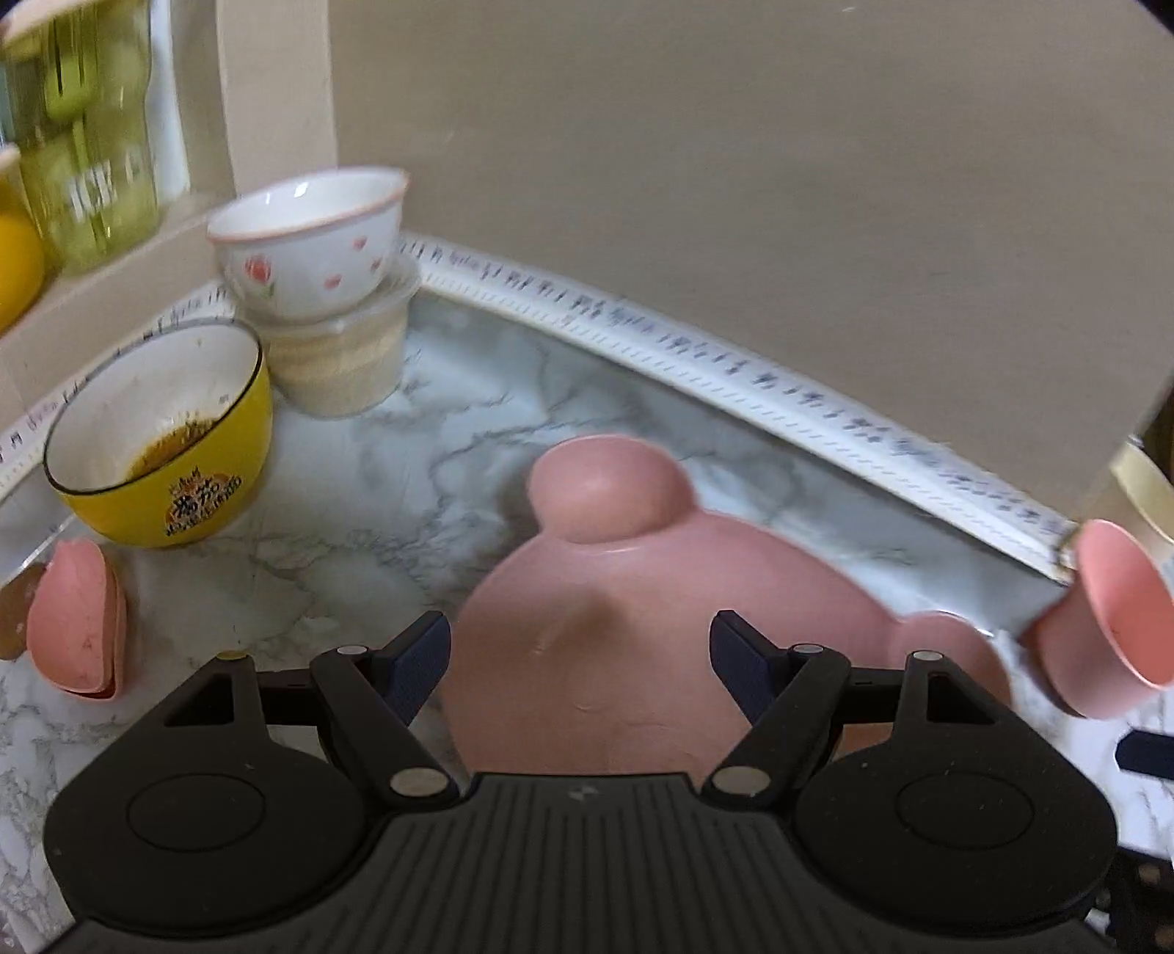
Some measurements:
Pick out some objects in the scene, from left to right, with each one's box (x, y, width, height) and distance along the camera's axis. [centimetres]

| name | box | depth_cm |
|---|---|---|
| yellow enamel bowl | [44, 321, 228, 226] | 25.5 |
| white floral bowl | [208, 167, 200, 154] | 21.1 |
| clear plastic container | [244, 255, 176, 163] | 27.9 |
| pink bear-shaped plate | [442, 435, 568, 346] | 20.9 |

